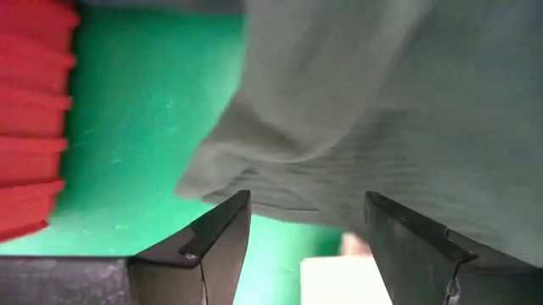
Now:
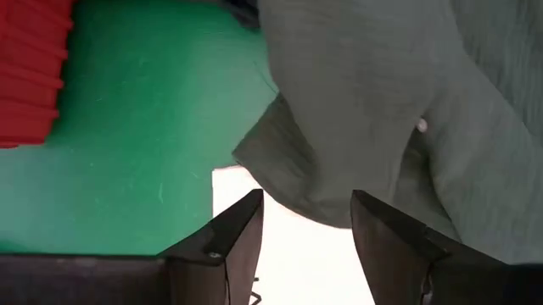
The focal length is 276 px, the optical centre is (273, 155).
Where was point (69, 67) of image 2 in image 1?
[75, 118]
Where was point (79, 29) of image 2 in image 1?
[83, 65]
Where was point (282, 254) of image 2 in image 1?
out of view
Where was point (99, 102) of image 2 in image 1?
[117, 163]
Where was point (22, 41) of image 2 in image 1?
[2, 98]
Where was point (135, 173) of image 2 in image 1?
hidden
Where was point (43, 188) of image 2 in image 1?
hidden
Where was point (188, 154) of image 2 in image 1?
hidden
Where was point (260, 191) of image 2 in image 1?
on the gripper
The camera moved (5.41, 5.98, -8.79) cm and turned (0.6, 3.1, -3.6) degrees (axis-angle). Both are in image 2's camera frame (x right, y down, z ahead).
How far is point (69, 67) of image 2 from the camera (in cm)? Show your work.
In image 1: (75, 118)
Lens distortion: small
With the camera's turn undone = (75, 118) rotated by (-0.6, -3.1, 3.6) degrees = (55, 106)
Parallax in y = 106 - 67 = 39 px
Pixels from centre = 106 - 155 = -49 px
Depth = (focal length × move down - pixels from centre × move ahead) / parallax = (276 × 5.98 - (-49) × (-8.79)) / 39 = (1650.48 - 430.71) / 39 = 1219.77 / 39 = 31.3 cm
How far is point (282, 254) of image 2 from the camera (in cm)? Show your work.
In image 1: out of view, so can't triangulate
Depth ≈ 26.2 cm
